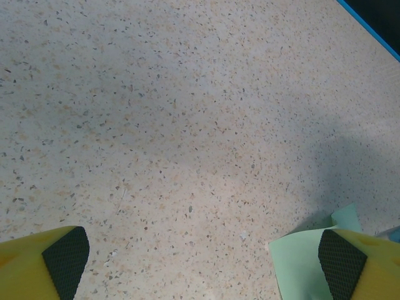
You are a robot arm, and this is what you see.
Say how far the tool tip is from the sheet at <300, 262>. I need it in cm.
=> Roughly 22.3cm
